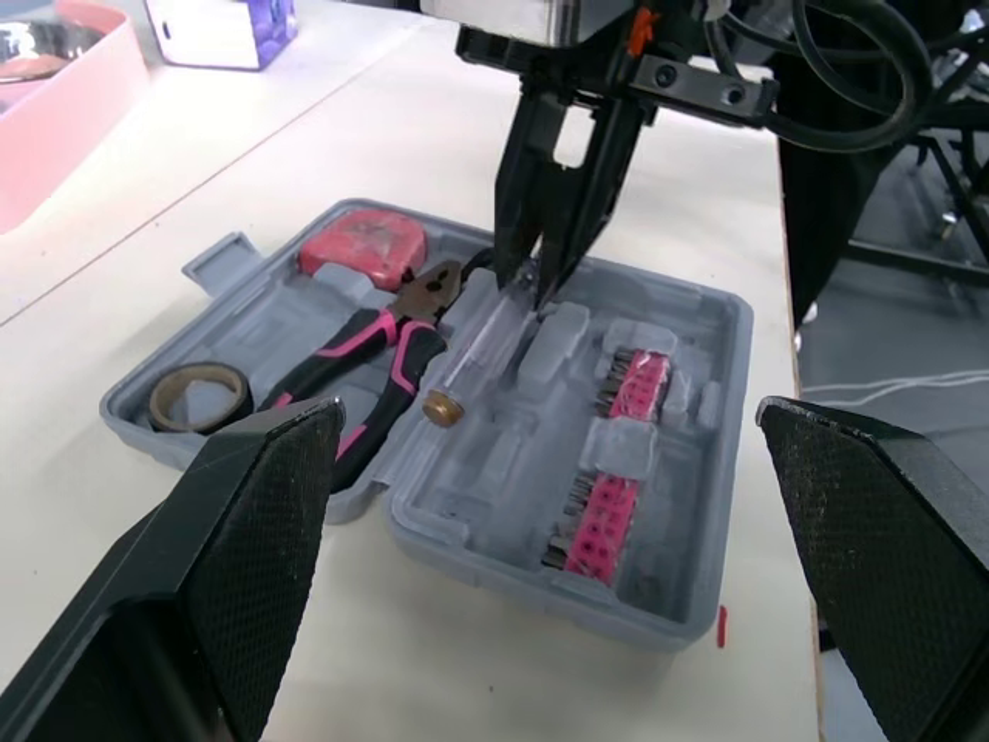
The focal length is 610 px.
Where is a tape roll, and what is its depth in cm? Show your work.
Position in the image: (173, 385)
Edge pixels: (150, 398), (252, 398)
Apparent span = 252 - 150 = 102 px
Actual span ≈ 4.1 cm
Distance = focal length * actual span / apparent span = 610 * 4.1 / 102 = 24.5 cm
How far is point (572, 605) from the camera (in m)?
0.194
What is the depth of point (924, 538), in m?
0.064
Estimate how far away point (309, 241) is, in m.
0.333
